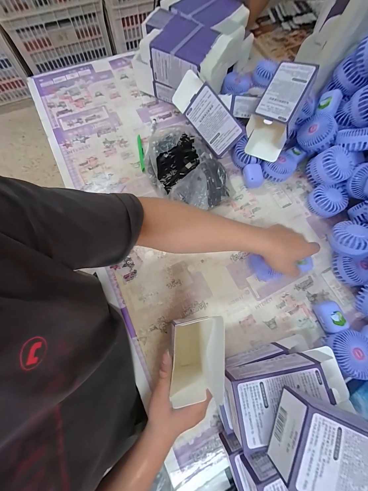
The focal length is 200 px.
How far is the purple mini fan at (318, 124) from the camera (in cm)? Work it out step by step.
Endpoints: (342, 92), (303, 150)
Real span ≈ 16.0 cm
Span in pixels = √((342 − 303)² + (150 − 92)²) = 70 px
Depth = focal length × real span / span in pixels = 200 × 16.0 / 70 = 45.7 cm
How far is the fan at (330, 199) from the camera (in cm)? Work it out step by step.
Endpoints: (306, 201), (348, 201)
Real span ≈ 9.5 cm
Span in pixels = 348 − 306 = 42 px
Depth = focal length × real span / span in pixels = 200 × 9.5 / 42 = 45.2 cm
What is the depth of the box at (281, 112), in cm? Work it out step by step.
Endpoints: (298, 62), (256, 157)
Real span ≈ 23.2 cm
Span in pixels = √((298 − 256)² + (157 − 62)²) = 104 px
Depth = focal length × real span / span in pixels = 200 × 23.2 / 104 = 44.6 cm
